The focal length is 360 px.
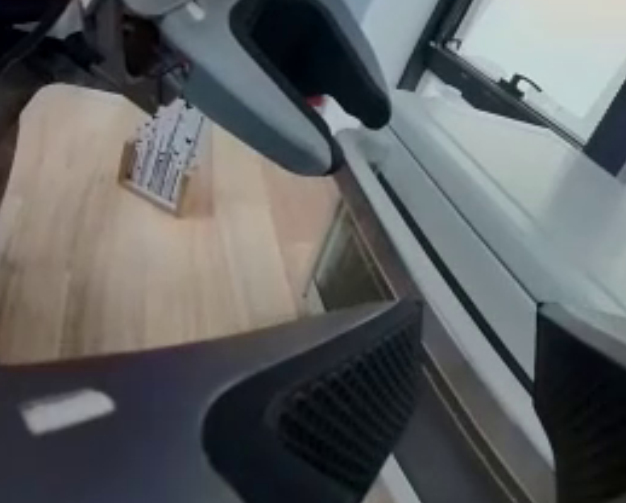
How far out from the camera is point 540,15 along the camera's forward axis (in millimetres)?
789

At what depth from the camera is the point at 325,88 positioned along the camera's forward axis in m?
0.199

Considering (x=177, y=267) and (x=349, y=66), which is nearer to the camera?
(x=349, y=66)

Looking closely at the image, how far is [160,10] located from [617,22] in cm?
102.6

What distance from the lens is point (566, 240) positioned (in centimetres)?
16.2

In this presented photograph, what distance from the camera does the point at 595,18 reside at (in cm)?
62.2

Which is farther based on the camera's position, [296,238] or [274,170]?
[274,170]

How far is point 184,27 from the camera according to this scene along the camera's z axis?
0.146 meters

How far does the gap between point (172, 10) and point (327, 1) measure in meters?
0.086

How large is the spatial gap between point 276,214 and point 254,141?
0.375 meters

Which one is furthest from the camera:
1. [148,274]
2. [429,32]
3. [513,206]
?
[429,32]

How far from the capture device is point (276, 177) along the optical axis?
60.4 centimetres

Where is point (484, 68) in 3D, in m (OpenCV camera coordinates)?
(0.545, -0.600, 1.020)

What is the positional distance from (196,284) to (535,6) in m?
1.152

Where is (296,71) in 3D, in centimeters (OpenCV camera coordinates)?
(-1.6, -10.3, 20.6)

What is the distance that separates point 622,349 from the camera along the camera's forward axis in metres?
0.058

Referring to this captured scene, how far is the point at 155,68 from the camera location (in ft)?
0.552

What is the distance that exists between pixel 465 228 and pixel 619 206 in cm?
17.2

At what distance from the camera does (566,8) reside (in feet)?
2.289

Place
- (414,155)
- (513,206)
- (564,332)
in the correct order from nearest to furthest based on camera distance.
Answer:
(564,332)
(513,206)
(414,155)

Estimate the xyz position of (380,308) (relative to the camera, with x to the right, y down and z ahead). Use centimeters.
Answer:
(1.8, 1.6, 10.4)

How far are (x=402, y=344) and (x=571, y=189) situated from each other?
0.213m

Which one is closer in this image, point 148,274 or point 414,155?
point 414,155
